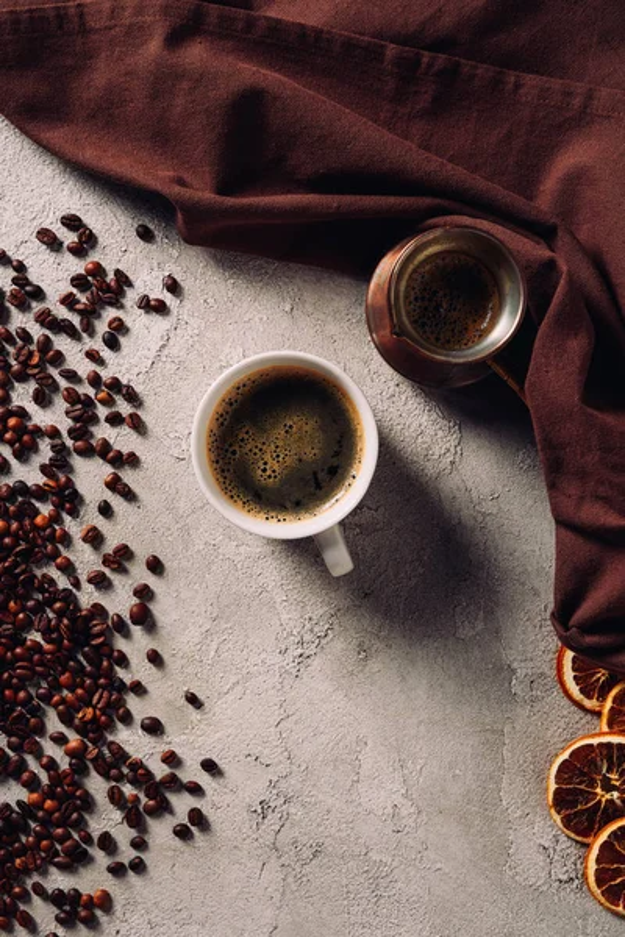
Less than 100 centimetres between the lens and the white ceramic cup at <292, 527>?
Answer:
yes
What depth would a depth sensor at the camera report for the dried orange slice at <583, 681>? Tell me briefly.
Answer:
Close to 70 centimetres.
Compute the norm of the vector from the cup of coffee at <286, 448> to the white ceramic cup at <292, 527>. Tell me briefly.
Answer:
It's about 4 centimetres.
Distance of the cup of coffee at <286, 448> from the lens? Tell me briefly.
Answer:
68 centimetres or so.
